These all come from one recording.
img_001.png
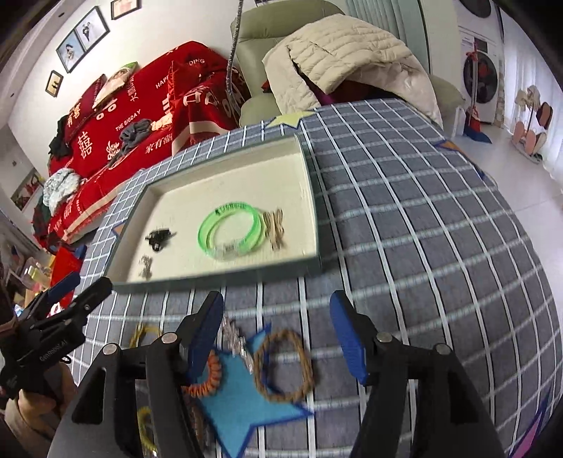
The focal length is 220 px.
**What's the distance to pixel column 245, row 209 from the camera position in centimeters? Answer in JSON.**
{"result_cm": 25.7}

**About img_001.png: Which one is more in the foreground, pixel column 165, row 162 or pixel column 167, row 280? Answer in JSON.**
{"result": "pixel column 167, row 280"}

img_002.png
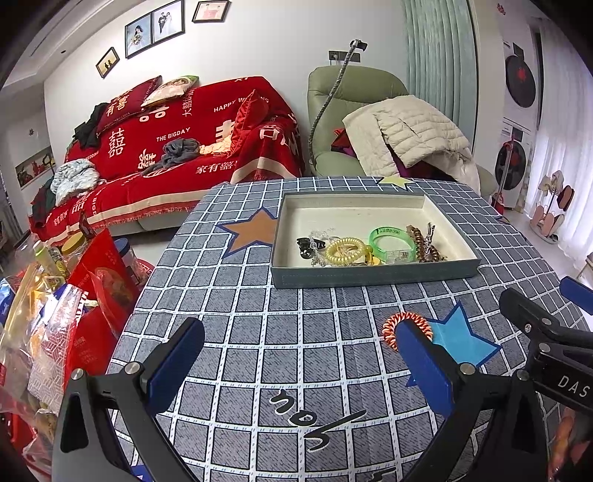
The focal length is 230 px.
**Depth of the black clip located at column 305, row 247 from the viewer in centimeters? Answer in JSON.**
{"result_cm": 31.9}

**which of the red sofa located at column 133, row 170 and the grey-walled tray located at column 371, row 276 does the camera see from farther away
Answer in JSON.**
{"result": "red sofa"}

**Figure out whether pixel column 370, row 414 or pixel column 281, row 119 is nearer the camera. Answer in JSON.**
{"result": "pixel column 370, row 414"}

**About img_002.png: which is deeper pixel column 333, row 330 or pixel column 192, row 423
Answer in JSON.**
{"result": "pixel column 333, row 330"}

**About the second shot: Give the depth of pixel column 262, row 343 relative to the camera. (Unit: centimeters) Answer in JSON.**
{"result_cm": 22.1}

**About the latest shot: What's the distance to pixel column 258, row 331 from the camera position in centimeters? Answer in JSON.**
{"result_cm": 23.3}

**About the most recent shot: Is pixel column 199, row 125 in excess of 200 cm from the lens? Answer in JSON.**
{"result": false}

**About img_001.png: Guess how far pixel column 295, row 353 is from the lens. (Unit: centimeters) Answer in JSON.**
{"result_cm": 15.6}

